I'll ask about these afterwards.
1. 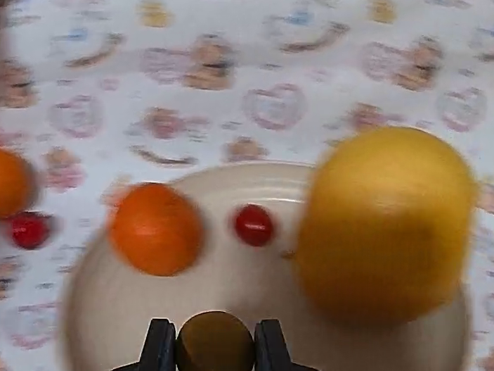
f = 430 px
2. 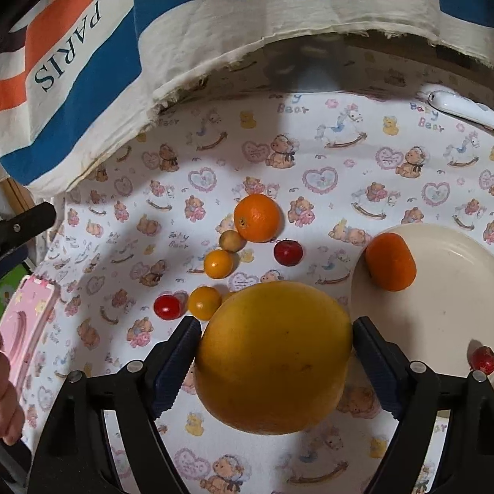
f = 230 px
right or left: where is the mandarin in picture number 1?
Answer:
left
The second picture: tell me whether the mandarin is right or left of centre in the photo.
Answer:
right
